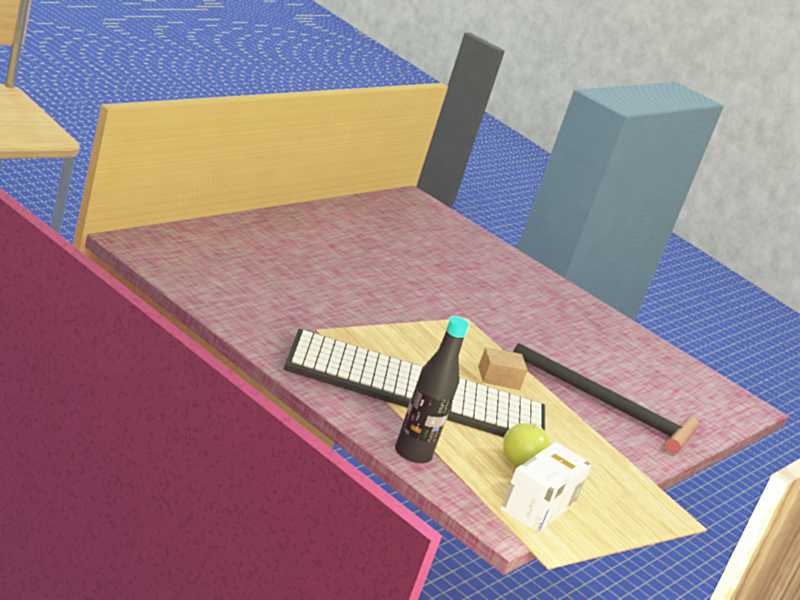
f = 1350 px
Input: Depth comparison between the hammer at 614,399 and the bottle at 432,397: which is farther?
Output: hammer
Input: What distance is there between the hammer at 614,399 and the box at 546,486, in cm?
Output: 47
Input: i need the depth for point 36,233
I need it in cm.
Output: 205
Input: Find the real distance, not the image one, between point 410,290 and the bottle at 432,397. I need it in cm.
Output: 60
